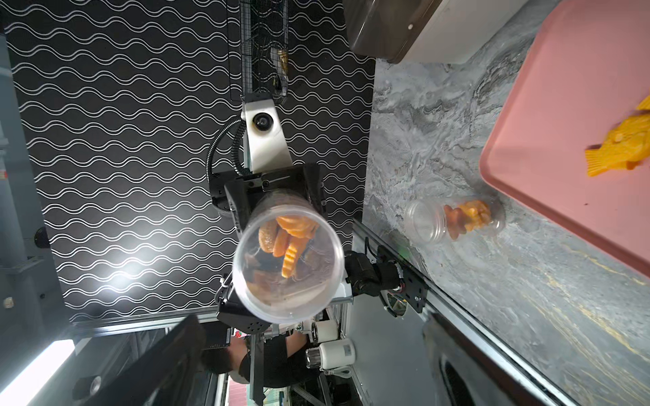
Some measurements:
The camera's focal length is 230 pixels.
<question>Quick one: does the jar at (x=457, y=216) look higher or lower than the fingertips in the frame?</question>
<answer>The jar at (x=457, y=216) is higher in the frame.</answer>
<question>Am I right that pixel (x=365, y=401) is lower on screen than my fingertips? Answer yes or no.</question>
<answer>Yes.</answer>
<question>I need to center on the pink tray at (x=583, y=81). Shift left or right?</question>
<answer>Right, as far as I can tell.</answer>
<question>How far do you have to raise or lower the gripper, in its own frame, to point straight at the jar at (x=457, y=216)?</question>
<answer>It's 8 cm down in the gripper's frame.</answer>
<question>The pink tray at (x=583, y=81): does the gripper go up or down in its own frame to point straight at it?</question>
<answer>It's up.</answer>
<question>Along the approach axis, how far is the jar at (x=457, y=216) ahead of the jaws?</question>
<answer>Roughly 23 cm.</answer>
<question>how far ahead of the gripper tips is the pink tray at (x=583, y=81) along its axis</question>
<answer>Estimated 22 cm.</answer>
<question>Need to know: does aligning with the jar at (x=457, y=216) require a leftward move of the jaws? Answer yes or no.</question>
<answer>No</answer>
